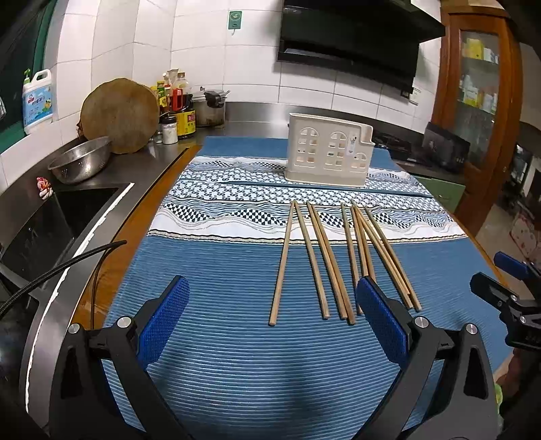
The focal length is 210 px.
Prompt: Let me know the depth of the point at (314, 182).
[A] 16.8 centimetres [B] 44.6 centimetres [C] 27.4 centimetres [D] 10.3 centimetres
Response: [B] 44.6 centimetres

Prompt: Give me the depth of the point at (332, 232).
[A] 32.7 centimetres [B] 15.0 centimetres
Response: [A] 32.7 centimetres

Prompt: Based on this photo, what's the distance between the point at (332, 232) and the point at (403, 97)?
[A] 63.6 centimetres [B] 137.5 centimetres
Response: [B] 137.5 centimetres

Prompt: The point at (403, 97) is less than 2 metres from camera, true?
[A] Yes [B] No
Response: [A] Yes

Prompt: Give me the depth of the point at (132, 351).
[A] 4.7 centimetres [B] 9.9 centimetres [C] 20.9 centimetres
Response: [A] 4.7 centimetres

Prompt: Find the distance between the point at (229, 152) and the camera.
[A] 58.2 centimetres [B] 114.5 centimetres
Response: [A] 58.2 centimetres

